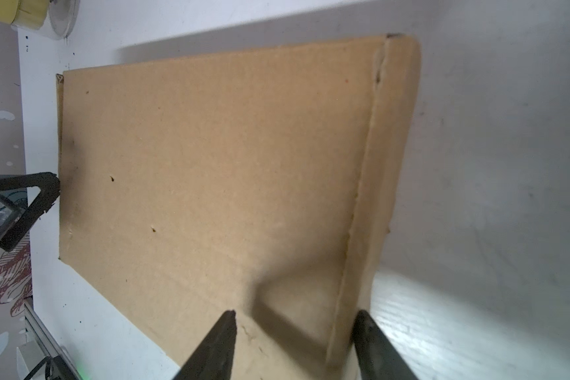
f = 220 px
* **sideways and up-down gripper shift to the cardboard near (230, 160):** 27mm left / 55mm up.
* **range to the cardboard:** 100mm.
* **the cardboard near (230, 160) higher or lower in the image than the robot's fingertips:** Higher.
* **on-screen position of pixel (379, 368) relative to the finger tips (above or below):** Below.
